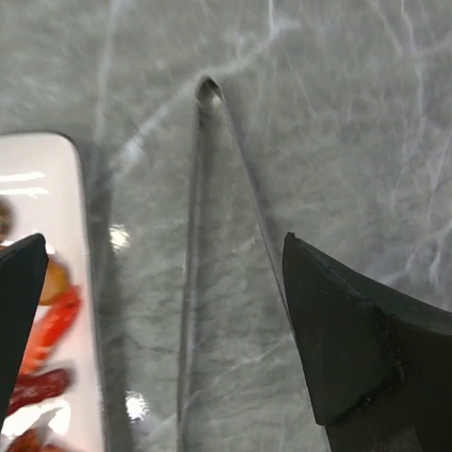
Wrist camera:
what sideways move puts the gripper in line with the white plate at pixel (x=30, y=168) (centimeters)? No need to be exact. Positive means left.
9
